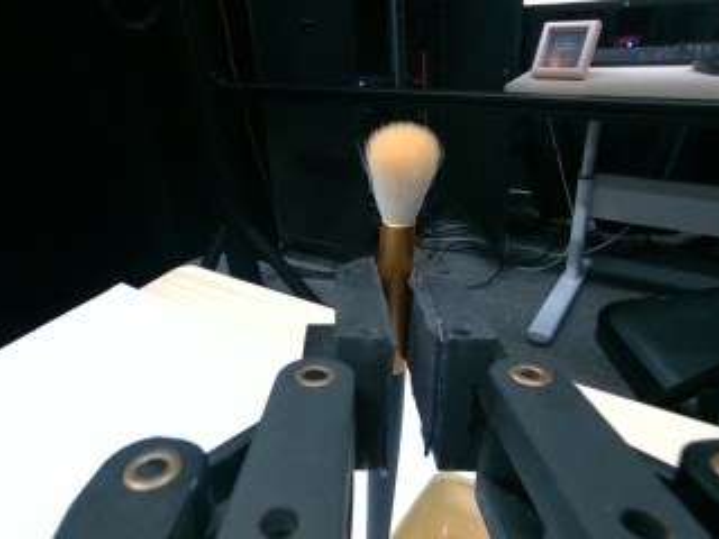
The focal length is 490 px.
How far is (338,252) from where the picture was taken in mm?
1795

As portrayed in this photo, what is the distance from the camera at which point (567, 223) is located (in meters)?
1.91

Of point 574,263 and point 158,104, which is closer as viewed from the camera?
point 158,104

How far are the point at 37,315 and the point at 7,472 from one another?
3.361 feet

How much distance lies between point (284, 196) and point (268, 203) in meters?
0.09

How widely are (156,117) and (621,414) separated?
146.3 cm

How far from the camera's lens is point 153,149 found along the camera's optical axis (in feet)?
4.87

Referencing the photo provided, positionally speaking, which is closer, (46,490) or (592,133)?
(46,490)

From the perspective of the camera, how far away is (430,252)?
193.3cm

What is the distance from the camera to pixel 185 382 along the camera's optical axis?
1.542ft

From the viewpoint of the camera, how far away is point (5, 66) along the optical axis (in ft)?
3.51

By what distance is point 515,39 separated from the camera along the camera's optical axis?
4.583ft

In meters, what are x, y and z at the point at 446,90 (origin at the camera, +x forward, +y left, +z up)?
(1.035, -0.182, 0.378)

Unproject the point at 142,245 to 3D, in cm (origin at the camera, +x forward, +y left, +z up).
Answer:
(151.7, 68.3, 7.4)

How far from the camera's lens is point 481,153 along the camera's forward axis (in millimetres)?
1880

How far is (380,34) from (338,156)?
634mm

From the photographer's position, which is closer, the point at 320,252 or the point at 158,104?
the point at 158,104
